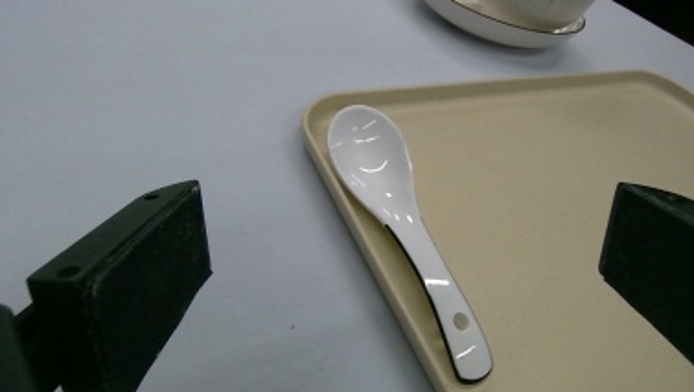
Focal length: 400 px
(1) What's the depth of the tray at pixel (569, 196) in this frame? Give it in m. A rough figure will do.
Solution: 0.23 meters
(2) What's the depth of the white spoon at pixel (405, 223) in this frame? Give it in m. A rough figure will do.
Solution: 0.18 meters
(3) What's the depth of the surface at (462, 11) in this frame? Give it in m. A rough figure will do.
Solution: 0.33 meters
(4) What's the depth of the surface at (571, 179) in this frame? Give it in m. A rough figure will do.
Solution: 0.24 meters
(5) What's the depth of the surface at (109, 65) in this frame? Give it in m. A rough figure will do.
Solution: 0.23 meters
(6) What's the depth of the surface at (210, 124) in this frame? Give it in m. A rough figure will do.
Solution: 0.22 meters
